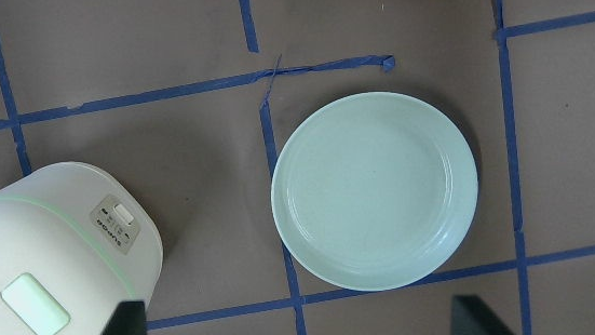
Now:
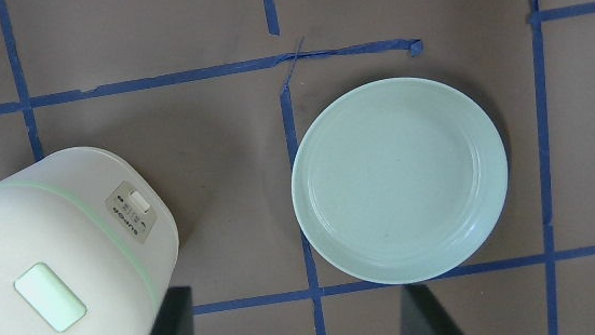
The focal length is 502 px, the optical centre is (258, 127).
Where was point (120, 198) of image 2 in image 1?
[104, 211]
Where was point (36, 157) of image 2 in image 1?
[24, 172]
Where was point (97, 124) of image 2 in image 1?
[83, 140]
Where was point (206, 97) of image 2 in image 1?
[189, 113]
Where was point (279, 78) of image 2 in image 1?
[258, 93]
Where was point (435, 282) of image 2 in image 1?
[410, 289]
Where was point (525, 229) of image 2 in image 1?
[497, 236]
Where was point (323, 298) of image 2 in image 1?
[304, 306]
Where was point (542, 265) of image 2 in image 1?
[515, 270]
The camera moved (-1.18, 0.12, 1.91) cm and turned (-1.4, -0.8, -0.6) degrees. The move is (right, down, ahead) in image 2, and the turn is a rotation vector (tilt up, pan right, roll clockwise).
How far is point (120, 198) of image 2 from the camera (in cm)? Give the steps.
Same point in image 1: (104, 211)
Lens distortion: small
Corrected for the turn = (104, 211) rotated by (1.4, 0.8, 0.6) degrees = (111, 197)
Disparity in x = 111 − 120 = -9 px, too small to triangulate
Depth by eye ≈ 39.1 cm
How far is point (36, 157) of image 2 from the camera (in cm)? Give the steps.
Same point in image 1: (24, 172)
Lens distortion: small
Corrected for the turn = (24, 172) rotated by (1.4, 0.8, 0.6) degrees = (33, 157)
Disparity in x = 33 − 36 = -3 px, too small to triangulate
Depth by eye ≈ 48.6 cm
